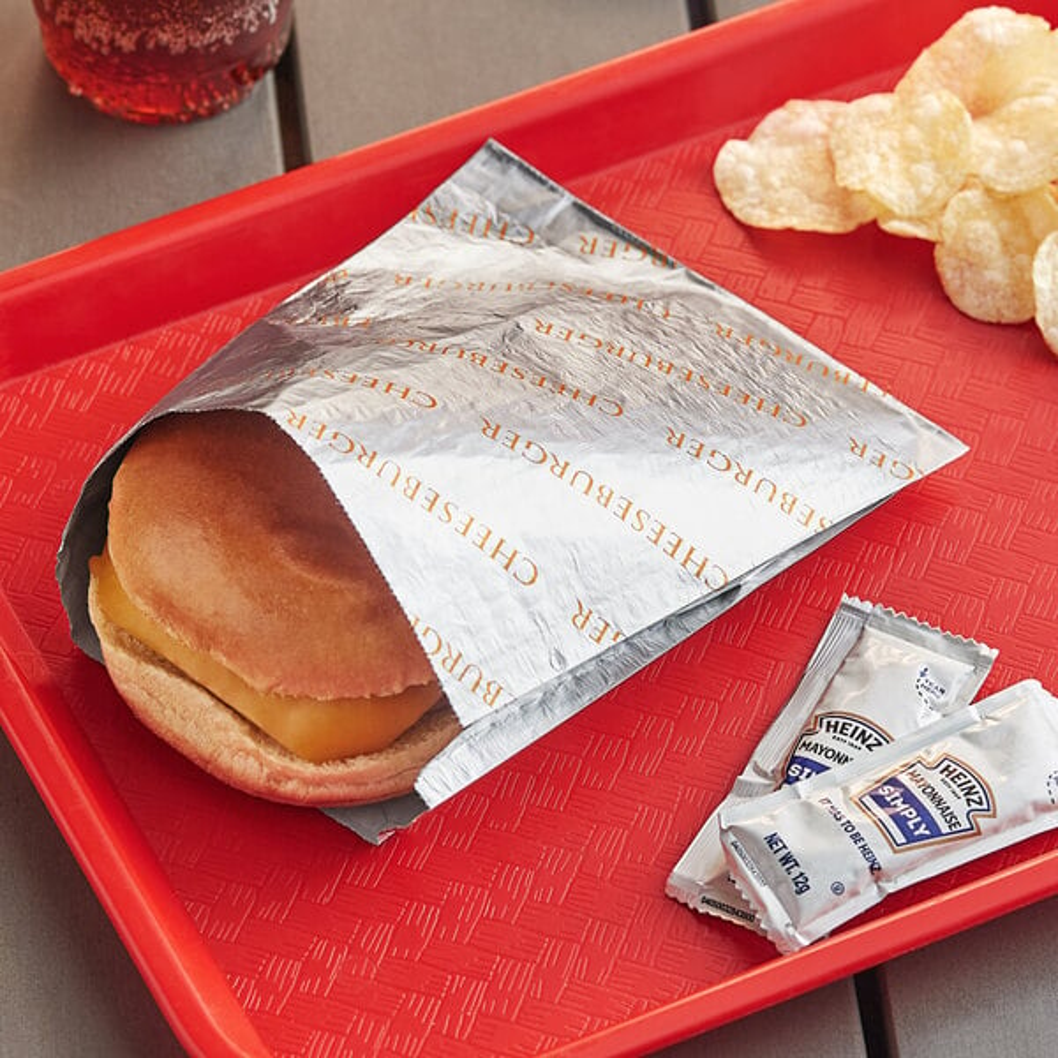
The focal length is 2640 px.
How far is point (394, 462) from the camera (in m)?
0.641
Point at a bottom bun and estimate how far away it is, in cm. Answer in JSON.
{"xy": [247, 741], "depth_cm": 64.0}
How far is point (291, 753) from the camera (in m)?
0.641
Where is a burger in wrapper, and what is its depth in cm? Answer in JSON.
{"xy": [258, 619], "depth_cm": 63.4}
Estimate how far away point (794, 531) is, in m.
0.685
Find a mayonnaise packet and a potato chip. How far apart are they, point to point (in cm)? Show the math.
Mayonnaise packet: pixel (838, 723), depth ~ 67.5 cm
Potato chip: pixel (789, 173), depth ~ 77.9 cm
Gap in the image plane ~ 15.5 cm
Depth gap = 77.9 - 67.5 = 10.4 cm
Distance = sqrt(gap in the image plane**2 + depth gap**2) = sqrt(15.5**2 + 10.4**2) = 18.7 cm
